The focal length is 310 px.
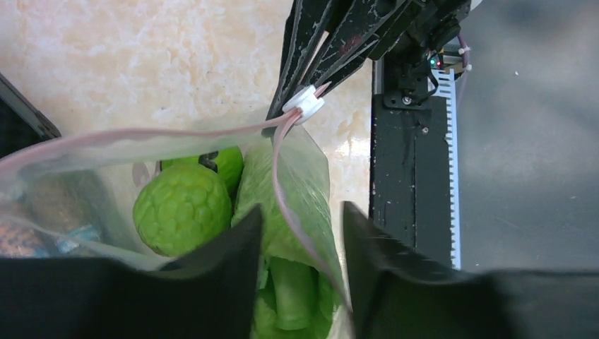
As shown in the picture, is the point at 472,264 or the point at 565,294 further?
the point at 472,264

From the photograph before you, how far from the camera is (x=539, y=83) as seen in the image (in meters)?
0.493

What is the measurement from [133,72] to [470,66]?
1.683 feet

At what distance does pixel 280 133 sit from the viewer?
0.147 m

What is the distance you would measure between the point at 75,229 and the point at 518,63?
683 millimetres

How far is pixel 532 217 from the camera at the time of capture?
449mm

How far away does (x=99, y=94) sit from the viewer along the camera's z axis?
0.430 metres

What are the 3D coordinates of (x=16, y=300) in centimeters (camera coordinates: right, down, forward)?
(-3.0, 1.4, 3.2)

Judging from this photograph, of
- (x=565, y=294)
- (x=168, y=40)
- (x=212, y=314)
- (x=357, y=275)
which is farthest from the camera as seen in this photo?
(x=168, y=40)

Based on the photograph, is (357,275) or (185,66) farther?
(185,66)

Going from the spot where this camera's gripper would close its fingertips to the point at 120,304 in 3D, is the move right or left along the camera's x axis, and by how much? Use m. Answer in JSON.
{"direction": "left", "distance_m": 0.023}

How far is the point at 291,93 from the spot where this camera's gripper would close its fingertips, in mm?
56

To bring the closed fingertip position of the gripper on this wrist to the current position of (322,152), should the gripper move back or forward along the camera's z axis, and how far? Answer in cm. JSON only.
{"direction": "forward", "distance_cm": 29.3}

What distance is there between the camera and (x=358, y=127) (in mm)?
457

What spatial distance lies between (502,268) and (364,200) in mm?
220

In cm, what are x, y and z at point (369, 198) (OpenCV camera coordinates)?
(9.5, 4.2, 44.2)

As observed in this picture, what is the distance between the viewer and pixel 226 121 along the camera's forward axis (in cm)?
44.0

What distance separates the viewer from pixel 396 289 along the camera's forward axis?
59 millimetres

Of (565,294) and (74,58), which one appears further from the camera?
(74,58)

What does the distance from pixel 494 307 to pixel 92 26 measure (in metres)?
0.580

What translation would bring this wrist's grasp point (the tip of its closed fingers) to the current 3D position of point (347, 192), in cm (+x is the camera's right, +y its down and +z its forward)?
(6.1, 1.3, 28.8)

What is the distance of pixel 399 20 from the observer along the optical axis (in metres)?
0.150

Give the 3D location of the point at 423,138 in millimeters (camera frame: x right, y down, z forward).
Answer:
(179, -46, 457)

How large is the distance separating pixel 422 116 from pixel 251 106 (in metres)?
0.257

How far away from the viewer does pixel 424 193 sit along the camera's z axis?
0.441m

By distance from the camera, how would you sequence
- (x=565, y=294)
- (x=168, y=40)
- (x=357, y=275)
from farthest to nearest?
(x=168, y=40) > (x=357, y=275) > (x=565, y=294)
